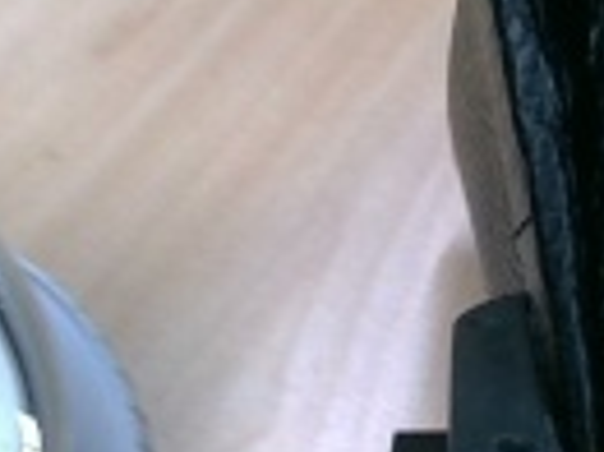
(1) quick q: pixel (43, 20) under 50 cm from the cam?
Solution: Yes.
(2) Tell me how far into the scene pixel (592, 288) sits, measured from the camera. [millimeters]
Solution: Pixel (592, 288) sits about 87 mm away.
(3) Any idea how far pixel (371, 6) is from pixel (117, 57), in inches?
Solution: Roughly 3.1 in.
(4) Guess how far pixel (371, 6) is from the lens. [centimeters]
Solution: I'd estimate 32.2 cm.
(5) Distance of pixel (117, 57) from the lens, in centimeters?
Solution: Approximately 31.6 cm.
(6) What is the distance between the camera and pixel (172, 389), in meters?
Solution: Maybe 0.266 m.
